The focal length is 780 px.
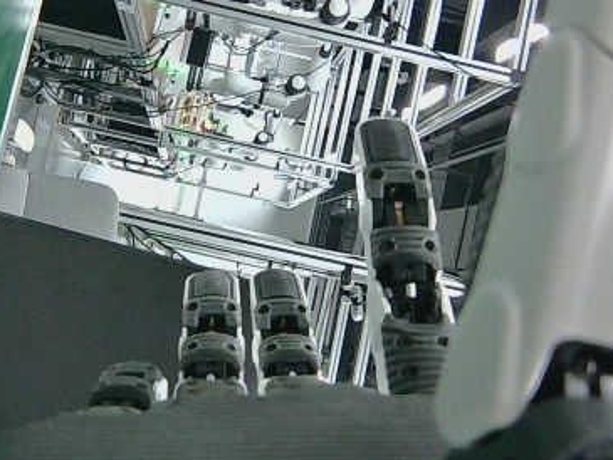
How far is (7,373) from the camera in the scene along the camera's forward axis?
1.695ft

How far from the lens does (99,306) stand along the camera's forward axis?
511 mm

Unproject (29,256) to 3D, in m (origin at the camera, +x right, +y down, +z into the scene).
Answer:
(-0.185, 0.018, 0.509)

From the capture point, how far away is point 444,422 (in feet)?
0.264

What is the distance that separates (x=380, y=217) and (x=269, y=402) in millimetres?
104

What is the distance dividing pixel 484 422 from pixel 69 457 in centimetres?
4.3

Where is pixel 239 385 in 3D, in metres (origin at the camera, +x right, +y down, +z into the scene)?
(-0.019, 0.044, 0.225)

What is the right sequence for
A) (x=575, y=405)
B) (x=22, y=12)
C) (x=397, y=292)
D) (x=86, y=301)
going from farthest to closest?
(x=86, y=301)
(x=22, y=12)
(x=397, y=292)
(x=575, y=405)

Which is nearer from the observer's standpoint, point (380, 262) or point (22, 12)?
point (380, 262)

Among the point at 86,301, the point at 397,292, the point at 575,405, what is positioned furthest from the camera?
the point at 86,301

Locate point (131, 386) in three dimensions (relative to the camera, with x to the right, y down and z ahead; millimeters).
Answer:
(-40, 36, 178)

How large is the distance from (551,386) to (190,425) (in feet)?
0.132

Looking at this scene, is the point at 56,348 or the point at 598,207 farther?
the point at 56,348

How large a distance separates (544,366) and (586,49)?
0.099 ft

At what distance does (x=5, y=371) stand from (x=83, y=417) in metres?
0.466

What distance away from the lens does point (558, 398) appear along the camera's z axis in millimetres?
73

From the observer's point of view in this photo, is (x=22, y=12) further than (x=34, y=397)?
No

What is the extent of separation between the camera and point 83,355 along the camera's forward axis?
514 mm

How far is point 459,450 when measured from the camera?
78 mm

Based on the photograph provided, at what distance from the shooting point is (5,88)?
0.729ft

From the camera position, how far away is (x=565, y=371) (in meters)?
0.074

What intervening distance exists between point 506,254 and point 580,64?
19mm

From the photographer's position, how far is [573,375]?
0.242 ft
